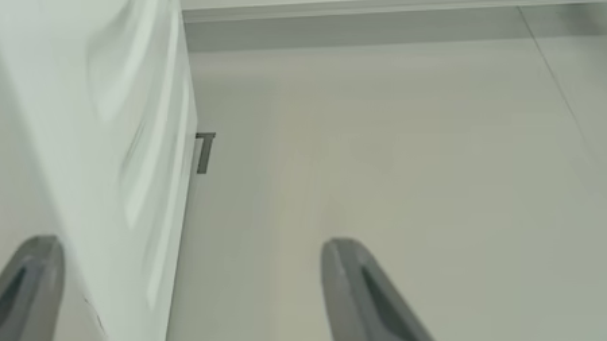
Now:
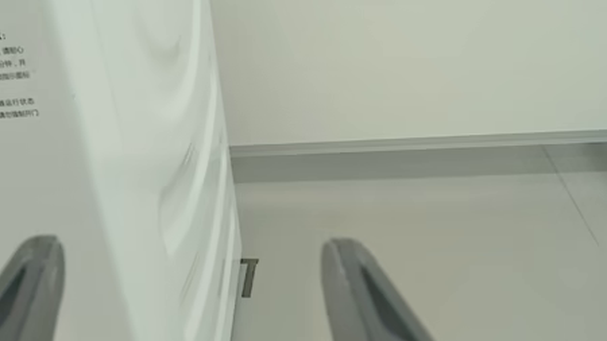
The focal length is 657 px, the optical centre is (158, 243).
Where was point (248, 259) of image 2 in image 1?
[204, 133]
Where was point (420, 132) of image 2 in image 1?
out of view
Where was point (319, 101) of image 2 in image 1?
out of view
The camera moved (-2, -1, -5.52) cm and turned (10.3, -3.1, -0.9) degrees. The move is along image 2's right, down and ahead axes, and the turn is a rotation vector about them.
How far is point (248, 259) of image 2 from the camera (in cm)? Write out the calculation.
In image 1: (204, 133)
Lens distortion: small
Corrected for the turn = (204, 133) rotated by (-10.3, 3.1, 0.9) degrees = (240, 253)
Shift in x = 240 - 248 = -8 px, too small to triangulate
Estimated depth ≈ 89.9 cm
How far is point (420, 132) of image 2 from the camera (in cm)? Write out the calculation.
In image 1: out of view, so can't triangulate
Estimated depth ≈ 91.2 cm
